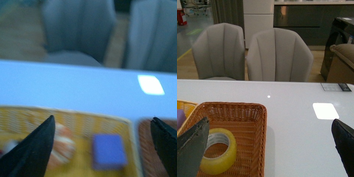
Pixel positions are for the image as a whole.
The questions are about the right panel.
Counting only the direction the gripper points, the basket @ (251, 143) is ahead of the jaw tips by 24.3cm.
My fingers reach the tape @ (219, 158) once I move 10.5cm left, 26.2cm down and 15.4cm forward.
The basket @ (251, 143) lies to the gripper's left.
